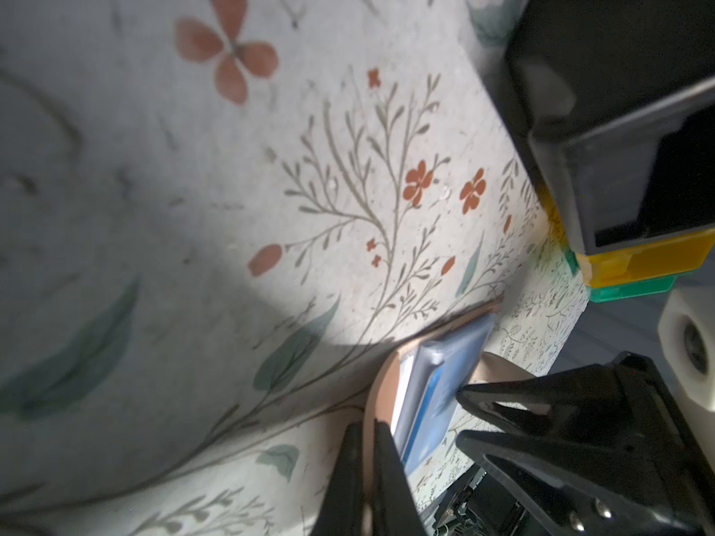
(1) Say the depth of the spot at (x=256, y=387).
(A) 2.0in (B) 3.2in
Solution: B
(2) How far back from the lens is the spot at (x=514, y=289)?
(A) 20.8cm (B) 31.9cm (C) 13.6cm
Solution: A
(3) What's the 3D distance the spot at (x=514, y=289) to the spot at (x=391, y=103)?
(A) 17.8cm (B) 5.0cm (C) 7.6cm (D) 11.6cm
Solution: A
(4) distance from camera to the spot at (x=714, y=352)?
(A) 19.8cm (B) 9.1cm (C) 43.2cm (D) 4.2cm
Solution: B
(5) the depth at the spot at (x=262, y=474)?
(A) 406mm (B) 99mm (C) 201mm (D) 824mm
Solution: B
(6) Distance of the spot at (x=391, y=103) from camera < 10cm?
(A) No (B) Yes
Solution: B
